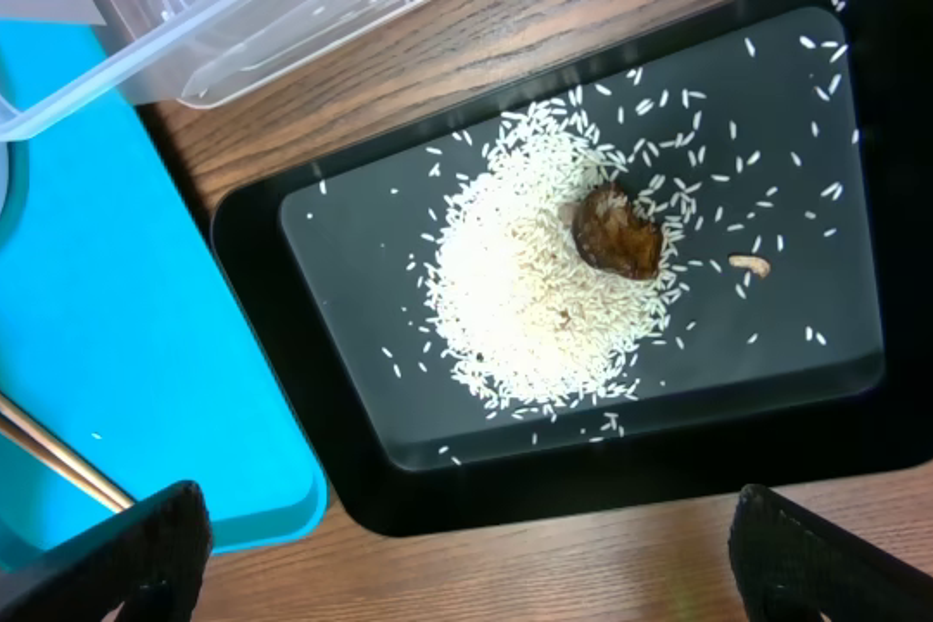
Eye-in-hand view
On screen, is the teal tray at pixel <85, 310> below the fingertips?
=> No
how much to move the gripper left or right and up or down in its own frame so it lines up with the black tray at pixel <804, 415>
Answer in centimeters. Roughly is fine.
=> 15 cm to the right; 8 cm down
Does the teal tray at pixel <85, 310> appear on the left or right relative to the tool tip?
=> Left
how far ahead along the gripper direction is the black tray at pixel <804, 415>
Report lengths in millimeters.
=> Roughly 142 mm
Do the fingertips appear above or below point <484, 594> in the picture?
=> Above
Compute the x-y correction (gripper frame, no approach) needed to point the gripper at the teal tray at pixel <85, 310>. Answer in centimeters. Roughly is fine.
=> 22 cm to the left; 6 cm down
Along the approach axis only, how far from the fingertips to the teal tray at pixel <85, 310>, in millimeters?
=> Roughly 217 mm
